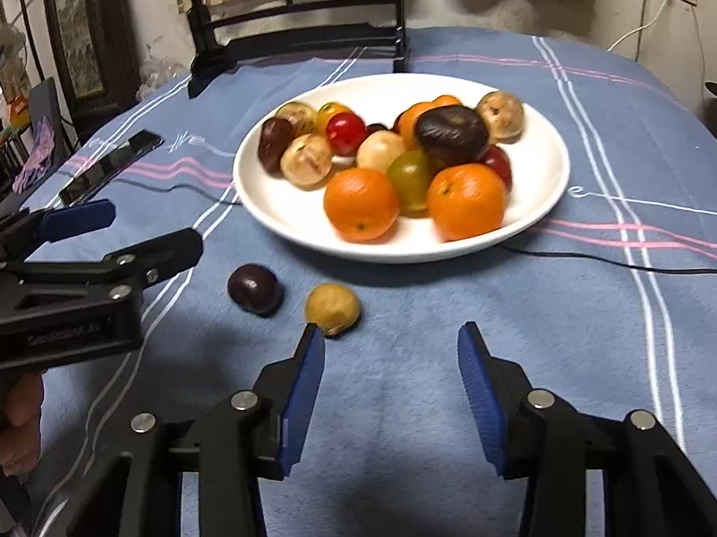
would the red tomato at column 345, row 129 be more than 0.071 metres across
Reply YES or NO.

NO

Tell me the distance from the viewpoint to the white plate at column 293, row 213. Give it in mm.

The white plate at column 293, row 213 sits about 242 millimetres away.

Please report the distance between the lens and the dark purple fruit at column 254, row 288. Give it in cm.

18.4 centimetres from the camera.

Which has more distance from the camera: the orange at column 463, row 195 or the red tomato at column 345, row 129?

Looks like the red tomato.

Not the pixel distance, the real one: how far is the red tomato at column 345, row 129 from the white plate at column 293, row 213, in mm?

They're about 69 millimetres apart.

